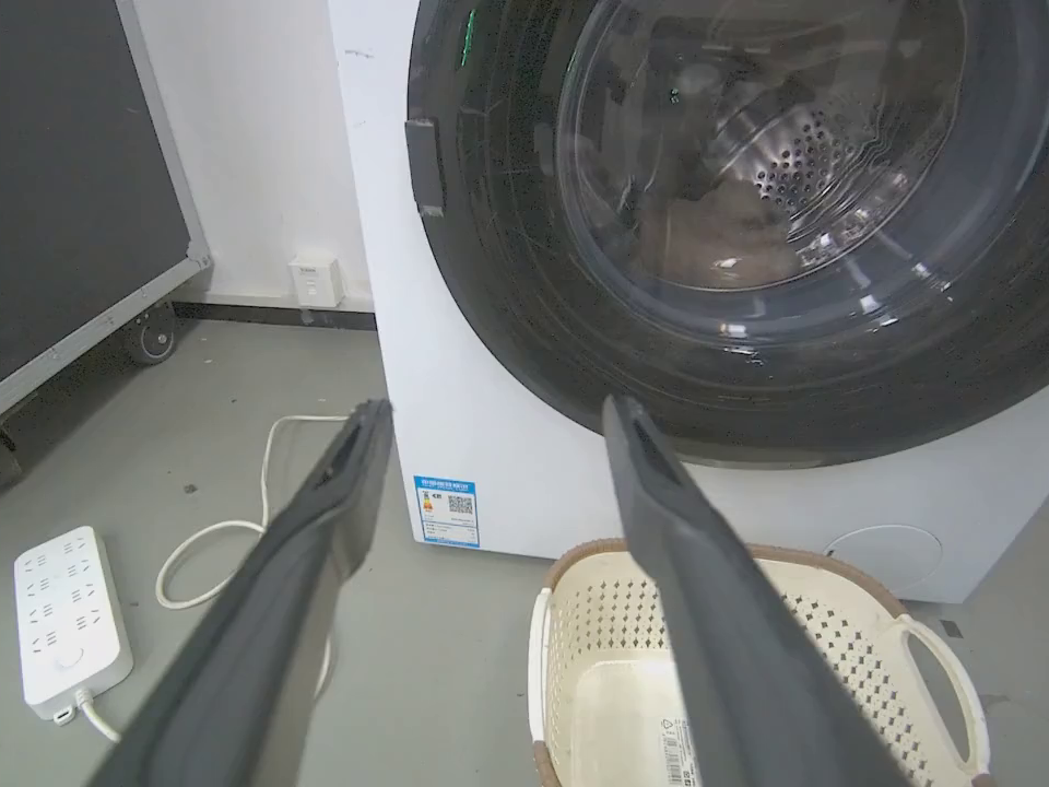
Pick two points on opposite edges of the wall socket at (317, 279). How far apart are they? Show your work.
Real span ~ 12.1 cm
Opposite edges: (310, 252), (325, 309)
Span in pixels = sqrt((325 - 310)**2 + (309 - 252)**2) = 59 px
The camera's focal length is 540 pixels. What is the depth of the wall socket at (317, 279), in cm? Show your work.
Distance = focal length * real span / span in pixels = 540 * 12.1 / 59 = 110.7 cm
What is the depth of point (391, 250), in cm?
43.0
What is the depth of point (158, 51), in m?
0.911
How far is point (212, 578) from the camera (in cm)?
64.8
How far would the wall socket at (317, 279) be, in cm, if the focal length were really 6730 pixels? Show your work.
Distance = focal length * real span / span in pixels = 6730 * 12.1 / 59 = 1380.2 cm
